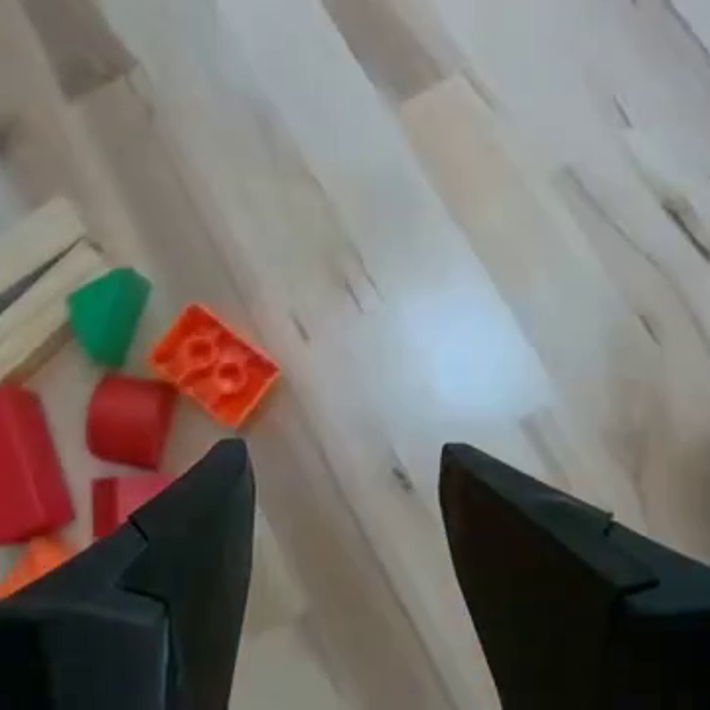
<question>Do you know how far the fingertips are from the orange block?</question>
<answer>about 6.3 in</answer>
